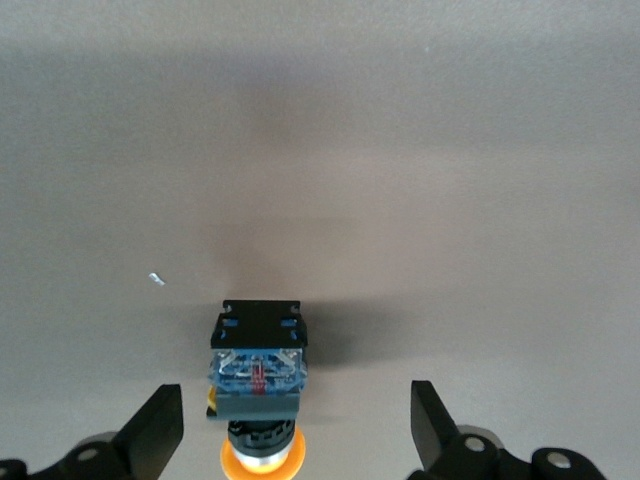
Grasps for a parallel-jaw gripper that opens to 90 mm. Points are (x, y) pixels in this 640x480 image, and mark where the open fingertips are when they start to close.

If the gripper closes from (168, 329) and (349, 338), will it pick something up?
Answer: Yes

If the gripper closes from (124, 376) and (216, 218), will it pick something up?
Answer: No

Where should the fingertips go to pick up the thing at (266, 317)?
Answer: [[185, 347], [330, 347]]

